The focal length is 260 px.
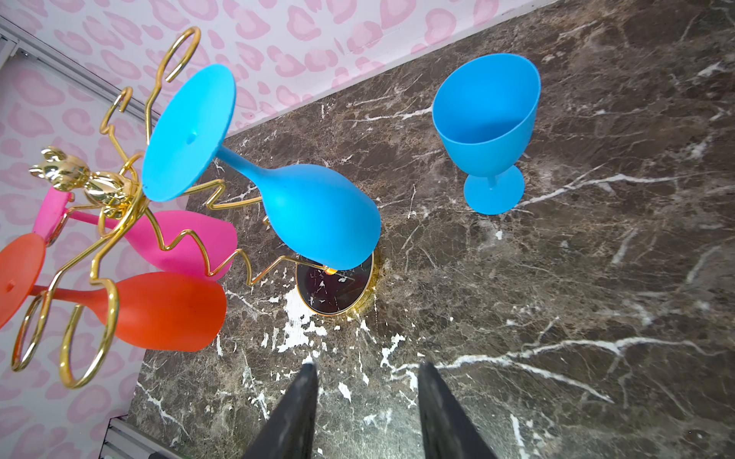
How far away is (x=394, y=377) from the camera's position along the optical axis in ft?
1.134

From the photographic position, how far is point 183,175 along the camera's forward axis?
0.124 m

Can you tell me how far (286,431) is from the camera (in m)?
0.064

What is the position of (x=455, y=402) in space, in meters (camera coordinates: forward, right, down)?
(0.074, 0.026, 0.046)

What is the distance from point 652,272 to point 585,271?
0.052 m

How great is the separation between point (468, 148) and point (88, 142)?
2.934 ft

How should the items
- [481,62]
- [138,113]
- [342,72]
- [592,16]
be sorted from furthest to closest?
[138,113] > [342,72] > [592,16] > [481,62]

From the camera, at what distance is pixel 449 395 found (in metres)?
0.076

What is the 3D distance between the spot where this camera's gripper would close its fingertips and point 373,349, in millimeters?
297

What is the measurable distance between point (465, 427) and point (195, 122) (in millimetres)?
172

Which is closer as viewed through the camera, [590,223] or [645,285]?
[645,285]

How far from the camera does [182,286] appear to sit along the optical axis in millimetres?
277

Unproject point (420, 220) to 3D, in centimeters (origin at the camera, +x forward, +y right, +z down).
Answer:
(39.2, 8.4, -1.4)

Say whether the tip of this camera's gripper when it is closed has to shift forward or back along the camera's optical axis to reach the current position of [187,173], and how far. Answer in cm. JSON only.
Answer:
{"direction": "forward", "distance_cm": 2.8}

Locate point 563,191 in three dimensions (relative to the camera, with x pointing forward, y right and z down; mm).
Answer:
(314, 243, -45)

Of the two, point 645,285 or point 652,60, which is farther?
point 652,60

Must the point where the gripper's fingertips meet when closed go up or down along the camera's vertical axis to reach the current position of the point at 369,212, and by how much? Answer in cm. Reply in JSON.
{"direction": "up", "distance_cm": 6.6}

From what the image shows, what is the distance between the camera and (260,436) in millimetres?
62

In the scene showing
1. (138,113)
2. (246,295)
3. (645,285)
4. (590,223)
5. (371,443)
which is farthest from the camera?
(138,113)

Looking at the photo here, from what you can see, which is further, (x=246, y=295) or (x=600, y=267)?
(x=246, y=295)

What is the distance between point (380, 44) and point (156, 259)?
0.517 meters

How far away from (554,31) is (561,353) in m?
0.416

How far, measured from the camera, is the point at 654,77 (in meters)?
0.304

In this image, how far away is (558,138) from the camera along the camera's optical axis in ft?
1.092

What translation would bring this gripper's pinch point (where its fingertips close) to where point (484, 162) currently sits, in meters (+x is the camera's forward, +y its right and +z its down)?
(0.136, 0.108, -0.108)

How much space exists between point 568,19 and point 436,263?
38.5cm

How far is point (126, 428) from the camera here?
0.588 metres
